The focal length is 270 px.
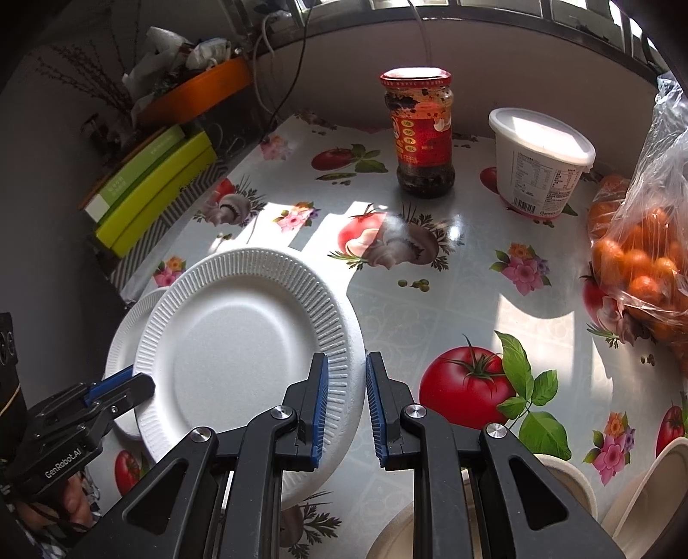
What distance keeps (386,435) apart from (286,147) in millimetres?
435

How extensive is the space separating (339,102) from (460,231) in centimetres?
36.2

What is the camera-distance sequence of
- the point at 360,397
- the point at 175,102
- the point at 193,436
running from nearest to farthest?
the point at 193,436, the point at 360,397, the point at 175,102

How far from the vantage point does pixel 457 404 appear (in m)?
0.153

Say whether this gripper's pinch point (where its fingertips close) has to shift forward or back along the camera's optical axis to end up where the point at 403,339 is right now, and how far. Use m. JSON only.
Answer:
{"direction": "forward", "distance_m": 0.060}

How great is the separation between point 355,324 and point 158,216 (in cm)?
44.0

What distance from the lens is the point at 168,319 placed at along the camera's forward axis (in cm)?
17.0

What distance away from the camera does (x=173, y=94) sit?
0.307m

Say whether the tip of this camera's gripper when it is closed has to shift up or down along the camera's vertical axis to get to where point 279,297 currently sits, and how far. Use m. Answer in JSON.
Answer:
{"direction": "up", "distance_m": 0.033}

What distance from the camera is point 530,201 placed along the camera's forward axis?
0.674 feet

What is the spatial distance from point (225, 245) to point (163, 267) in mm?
95

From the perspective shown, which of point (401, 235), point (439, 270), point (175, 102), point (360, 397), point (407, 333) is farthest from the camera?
point (175, 102)

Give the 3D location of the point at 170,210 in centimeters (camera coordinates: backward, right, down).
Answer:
(-39.2, -31.4, -15.0)

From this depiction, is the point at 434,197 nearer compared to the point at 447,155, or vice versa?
the point at 447,155

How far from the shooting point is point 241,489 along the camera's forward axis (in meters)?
0.047

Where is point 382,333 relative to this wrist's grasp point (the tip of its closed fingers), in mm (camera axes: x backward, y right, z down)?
(-67, 28, -6)

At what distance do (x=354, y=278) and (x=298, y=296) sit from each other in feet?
0.283

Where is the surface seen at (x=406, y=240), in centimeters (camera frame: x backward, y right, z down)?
(-24.0, 5.9, -4.9)

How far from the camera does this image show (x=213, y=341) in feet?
0.528

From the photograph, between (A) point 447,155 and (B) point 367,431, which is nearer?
(B) point 367,431

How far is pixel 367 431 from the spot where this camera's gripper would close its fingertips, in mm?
65

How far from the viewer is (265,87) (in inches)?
16.52

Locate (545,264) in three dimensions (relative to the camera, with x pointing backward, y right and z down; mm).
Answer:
(-188, 183, -25)

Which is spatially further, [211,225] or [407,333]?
[211,225]

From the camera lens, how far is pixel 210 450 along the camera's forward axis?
6.0 centimetres

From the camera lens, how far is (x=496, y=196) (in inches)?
9.74

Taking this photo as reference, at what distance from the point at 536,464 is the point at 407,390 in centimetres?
5.6
